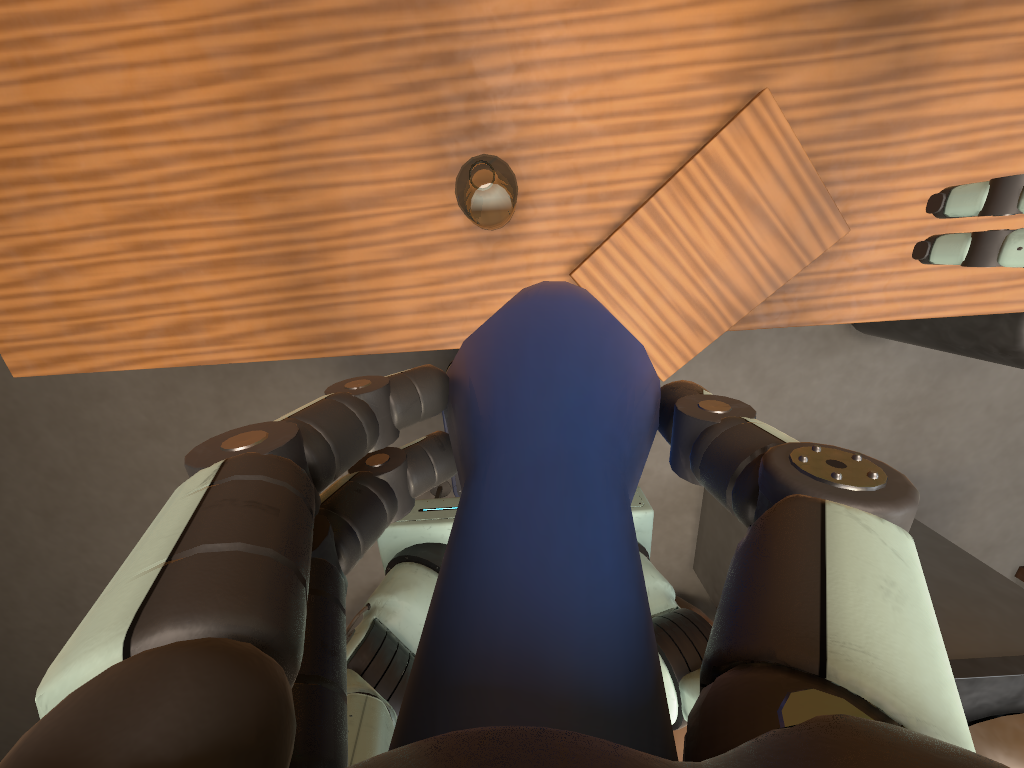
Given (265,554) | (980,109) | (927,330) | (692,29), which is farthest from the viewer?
(927,330)

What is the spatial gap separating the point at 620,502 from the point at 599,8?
2.070ft

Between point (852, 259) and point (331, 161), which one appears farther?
point (852, 259)

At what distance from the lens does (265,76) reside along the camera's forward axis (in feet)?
1.549

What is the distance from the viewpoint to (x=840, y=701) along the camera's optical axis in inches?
1.65

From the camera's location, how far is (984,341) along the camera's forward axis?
40.19 inches

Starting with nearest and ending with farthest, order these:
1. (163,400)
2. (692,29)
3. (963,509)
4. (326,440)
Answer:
1. (326,440)
2. (692,29)
3. (163,400)
4. (963,509)

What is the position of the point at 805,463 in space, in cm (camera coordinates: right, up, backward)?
(6.7, -1.8, -8.3)

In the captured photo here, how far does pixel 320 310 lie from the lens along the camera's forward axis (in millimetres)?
575

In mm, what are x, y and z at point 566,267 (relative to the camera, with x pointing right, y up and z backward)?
(84, 180, -559)

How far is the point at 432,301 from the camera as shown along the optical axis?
57.3 centimetres

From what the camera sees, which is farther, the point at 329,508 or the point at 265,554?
the point at 329,508

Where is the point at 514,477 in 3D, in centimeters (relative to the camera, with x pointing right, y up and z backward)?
(0.1, -1.9, -7.4)

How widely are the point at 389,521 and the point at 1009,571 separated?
3343mm

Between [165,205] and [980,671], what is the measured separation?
184.3cm

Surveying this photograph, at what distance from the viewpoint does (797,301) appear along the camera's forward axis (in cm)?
58.2

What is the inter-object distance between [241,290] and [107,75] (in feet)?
0.955

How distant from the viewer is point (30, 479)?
1621 mm

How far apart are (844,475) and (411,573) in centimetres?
65.9

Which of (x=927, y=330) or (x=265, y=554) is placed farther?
(x=927, y=330)

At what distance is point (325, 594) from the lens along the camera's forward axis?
85 millimetres

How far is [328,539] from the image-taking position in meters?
0.098

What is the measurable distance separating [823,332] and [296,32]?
6.025 ft
